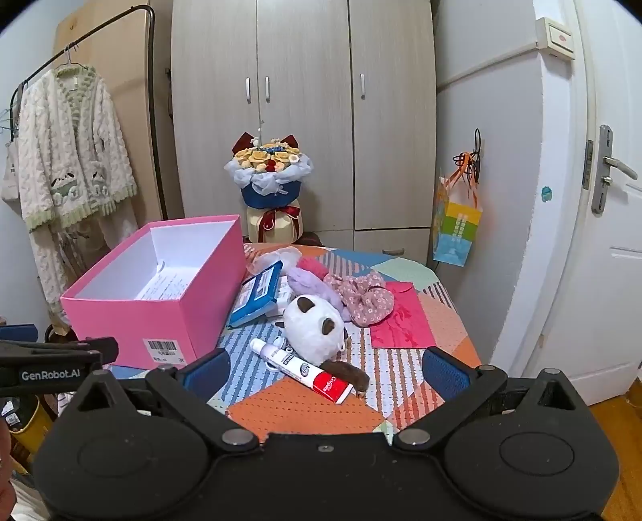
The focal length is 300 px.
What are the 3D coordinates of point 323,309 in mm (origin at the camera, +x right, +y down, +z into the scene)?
(-2, 29, 343)

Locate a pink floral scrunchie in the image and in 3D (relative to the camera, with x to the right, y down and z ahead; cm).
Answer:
[366,298], at (6.0, 2.1, 41.8)

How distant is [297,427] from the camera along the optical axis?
0.912ft

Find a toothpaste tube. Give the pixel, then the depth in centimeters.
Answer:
(301, 370), 33.2 centimeters

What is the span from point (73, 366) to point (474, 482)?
191 mm

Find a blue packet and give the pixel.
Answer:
[256,292]

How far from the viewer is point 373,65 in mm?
919

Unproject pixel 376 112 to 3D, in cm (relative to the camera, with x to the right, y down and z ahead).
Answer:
(20.0, -66.6, 101.4)

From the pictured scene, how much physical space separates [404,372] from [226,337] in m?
0.245

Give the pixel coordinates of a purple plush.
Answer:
[306,283]

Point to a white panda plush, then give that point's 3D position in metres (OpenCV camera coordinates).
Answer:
[315,326], at (-0.010, 0.048, 0.333)

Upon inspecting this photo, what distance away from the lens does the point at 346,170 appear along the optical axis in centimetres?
112.3

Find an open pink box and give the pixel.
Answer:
[160, 317]

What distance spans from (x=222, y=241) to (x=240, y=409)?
0.250 meters

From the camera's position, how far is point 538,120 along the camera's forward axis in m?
0.472

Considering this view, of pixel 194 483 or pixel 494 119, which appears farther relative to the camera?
pixel 494 119

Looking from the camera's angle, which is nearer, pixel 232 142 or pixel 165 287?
pixel 165 287

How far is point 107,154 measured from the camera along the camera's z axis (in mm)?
925

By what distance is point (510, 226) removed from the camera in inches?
25.95

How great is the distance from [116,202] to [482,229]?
139.5 centimetres

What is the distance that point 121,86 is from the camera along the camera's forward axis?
896 mm

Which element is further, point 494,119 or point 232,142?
point 232,142

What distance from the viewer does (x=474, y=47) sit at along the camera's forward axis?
65.4cm
